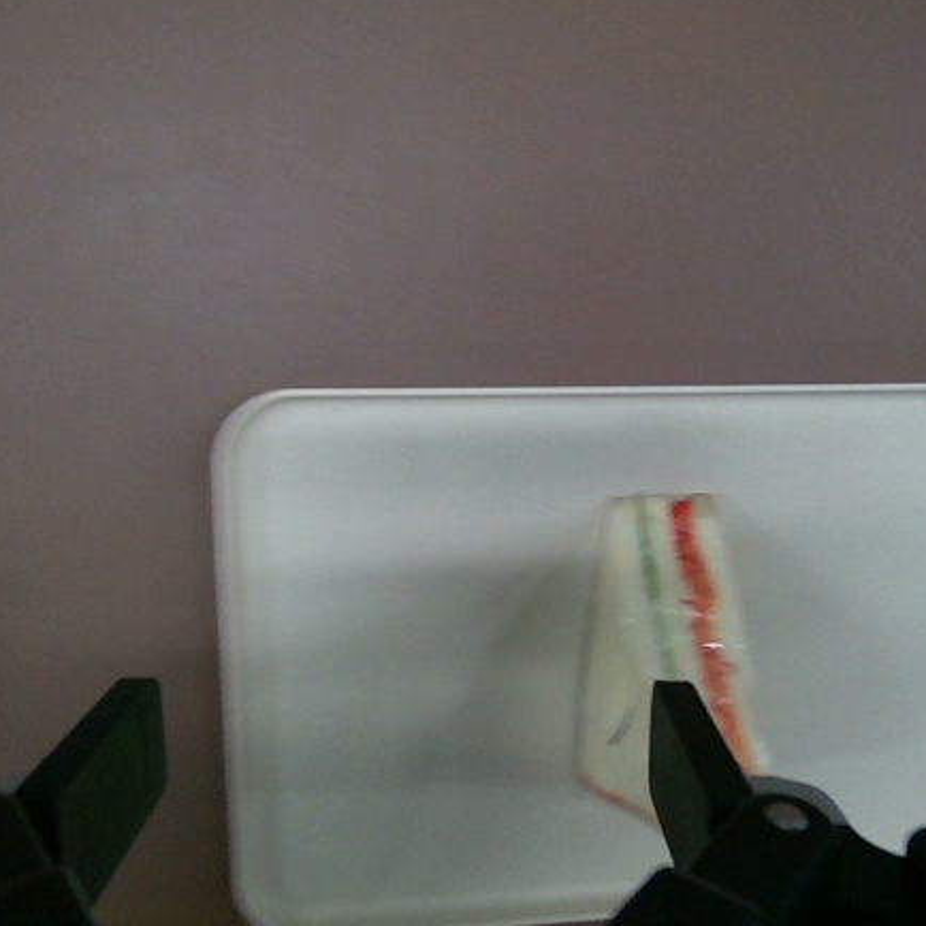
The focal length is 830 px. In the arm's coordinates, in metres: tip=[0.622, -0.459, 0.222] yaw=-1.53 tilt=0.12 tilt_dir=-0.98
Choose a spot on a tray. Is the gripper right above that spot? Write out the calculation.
Tray: at (385, 607)
Where the gripper would land: (396, 492)
Gap right in the picture ≈ -0.006 m
Gap up in the picture ≈ -0.054 m
Picture right, in the arm's axes = (cos(yaw), sin(yaw)) = (cos(-1.53), sin(-1.53)) = (0.041, -0.999)
Picture up, in the arm's axes = (-sin(yaw), cos(yaw)) = (0.999, 0.041)
Move = gap right · picture right + gap up · picture up = -0.006 · (0.041, -0.999) + (-0.054) · (0.999, 0.041) = (-0.054, 0.004) m
Target = tip + move = (0.622, -0.459) + (-0.054, 0.004) = (0.568, -0.455) m
Length of the move = √((-0.054)² + 0.004²) = 0.054 m
Lined up (within 0.02 m)? 0.054 ≥ 0.02, so no
